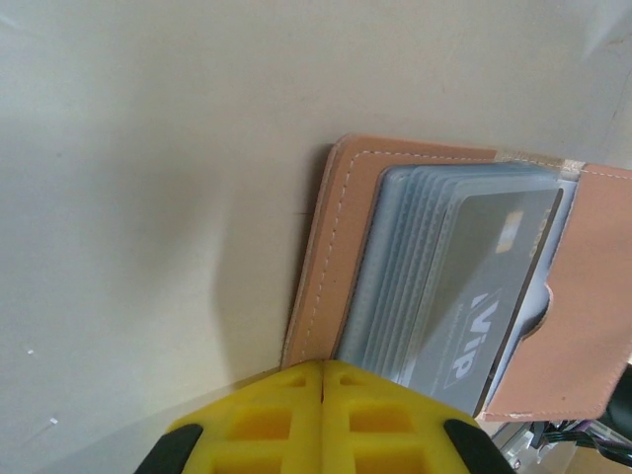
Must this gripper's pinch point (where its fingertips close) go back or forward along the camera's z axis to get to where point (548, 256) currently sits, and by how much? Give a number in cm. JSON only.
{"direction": "forward", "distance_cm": 2.8}

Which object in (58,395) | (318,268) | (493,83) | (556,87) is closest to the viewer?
(58,395)

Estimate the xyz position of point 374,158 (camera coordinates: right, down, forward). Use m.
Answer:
(0.011, -0.015, 0.074)

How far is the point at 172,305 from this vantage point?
6.3 cm

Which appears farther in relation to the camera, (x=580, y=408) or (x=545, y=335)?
(x=580, y=408)

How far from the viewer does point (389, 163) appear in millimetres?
76

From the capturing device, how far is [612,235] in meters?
0.130

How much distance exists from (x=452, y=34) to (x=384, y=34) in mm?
21

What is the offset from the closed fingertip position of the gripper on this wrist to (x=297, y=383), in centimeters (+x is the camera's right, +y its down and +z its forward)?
(-0.5, -0.5, -1.4)

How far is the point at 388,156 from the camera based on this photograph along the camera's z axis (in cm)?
7.6

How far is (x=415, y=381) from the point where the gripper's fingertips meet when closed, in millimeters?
23

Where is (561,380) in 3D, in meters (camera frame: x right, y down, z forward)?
(0.097, 0.057, 0.152)

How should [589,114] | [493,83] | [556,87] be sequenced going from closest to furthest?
1. [493,83]
2. [556,87]
3. [589,114]

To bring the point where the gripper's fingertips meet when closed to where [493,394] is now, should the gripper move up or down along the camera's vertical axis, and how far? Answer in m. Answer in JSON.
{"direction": "down", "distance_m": 0.023}

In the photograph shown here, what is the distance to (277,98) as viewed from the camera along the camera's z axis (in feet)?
0.202

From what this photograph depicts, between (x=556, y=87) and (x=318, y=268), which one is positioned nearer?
(x=318, y=268)

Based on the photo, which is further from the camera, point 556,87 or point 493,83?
point 556,87

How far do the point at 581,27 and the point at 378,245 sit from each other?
0.104 m

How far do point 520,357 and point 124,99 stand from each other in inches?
5.82

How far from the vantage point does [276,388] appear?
76 mm

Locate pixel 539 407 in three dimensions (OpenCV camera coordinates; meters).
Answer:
(0.090, 0.069, 0.155)

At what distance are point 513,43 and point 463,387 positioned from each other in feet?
0.321

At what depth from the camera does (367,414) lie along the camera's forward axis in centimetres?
7.1

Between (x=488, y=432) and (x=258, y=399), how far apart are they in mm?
223

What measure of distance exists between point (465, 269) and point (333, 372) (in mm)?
38

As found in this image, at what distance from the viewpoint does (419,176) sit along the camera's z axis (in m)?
0.076

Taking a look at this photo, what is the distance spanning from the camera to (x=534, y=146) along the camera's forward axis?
0.421 ft
